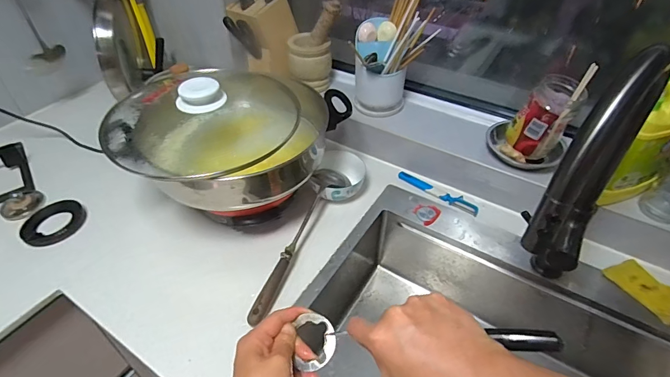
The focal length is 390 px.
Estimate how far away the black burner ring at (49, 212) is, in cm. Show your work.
Edges: (21, 239), (84, 208)
True size ≈ 13.9 cm
Size in the image = √((84 − 21)² + (239 − 208)²) = 70 px
Distance from the camera = focal length × true size / size in the image = 390 × 13.9 / 70 = 77.4 cm
